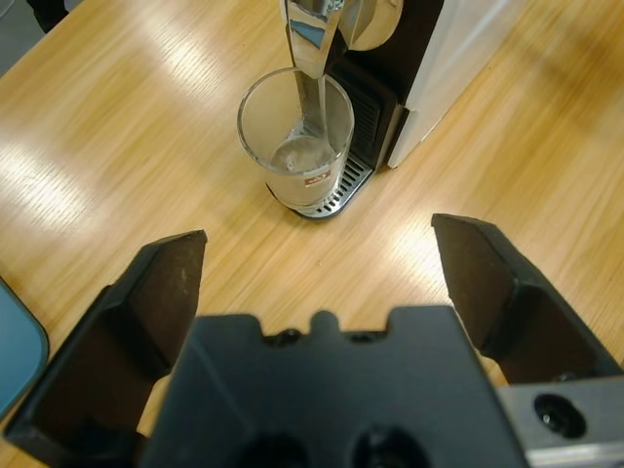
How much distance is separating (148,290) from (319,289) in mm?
195

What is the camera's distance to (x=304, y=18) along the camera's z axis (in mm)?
124

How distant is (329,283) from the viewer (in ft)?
0.885

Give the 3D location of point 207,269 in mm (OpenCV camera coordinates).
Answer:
(-105, 16, 273)

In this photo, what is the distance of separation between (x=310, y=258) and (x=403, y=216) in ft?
0.322

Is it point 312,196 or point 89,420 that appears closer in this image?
point 89,420

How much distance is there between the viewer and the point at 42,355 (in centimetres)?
25.5

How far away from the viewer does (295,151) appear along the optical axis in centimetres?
25.9

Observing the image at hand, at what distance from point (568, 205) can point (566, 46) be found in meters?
0.189

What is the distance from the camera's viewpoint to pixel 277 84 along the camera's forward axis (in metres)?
0.188

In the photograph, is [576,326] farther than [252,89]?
No

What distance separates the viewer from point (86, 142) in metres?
0.296

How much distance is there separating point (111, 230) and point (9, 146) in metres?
0.159

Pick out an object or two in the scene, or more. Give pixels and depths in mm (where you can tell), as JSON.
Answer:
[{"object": "glass", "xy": [294, 146]}, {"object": "spout", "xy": [312, 33], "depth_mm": 128}]

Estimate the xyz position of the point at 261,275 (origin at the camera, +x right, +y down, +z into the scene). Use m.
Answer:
(-0.053, 0.021, 0.272)

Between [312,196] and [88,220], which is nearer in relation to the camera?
[312,196]

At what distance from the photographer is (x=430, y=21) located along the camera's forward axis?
0.121 m

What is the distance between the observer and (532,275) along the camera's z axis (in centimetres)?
7.3
